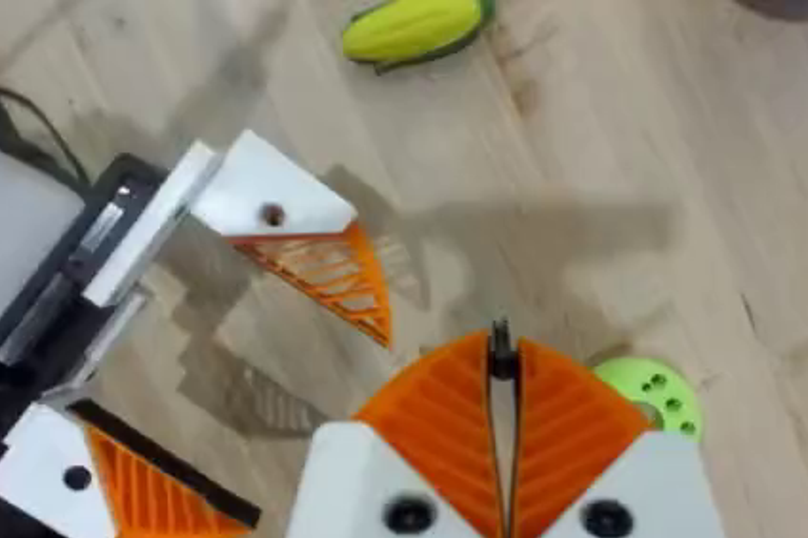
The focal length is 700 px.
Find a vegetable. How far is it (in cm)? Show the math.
Position in the image: (414, 29)
Opposite edges: (342, 37), (477, 37)
Size in pixels = 477 - 342 = 135 px
True size ≈ 8.0 cm
Depth = focal length × true size / size in pixels = 700 × 8.0 / 135 = 41.5 cm
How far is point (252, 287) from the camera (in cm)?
44.9
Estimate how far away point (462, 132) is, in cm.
43.8
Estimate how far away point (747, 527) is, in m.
0.49
